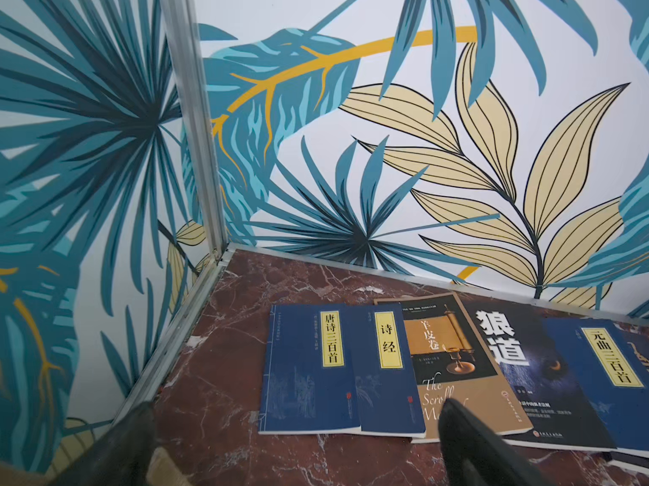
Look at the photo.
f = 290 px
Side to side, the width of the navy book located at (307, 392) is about 13cm.
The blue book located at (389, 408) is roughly 8cm across.
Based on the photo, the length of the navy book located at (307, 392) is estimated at 18cm.
